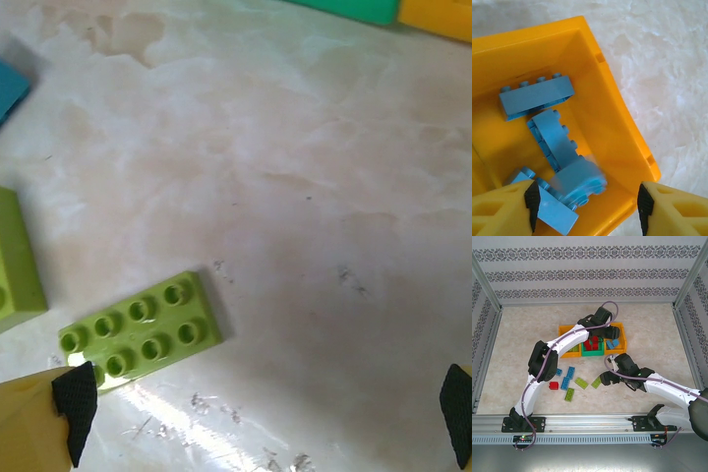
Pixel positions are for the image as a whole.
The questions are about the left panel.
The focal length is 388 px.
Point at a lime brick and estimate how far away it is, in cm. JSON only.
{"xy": [141, 330], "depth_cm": 15.4}
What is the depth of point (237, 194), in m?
0.167
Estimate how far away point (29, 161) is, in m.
0.191
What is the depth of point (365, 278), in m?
0.151
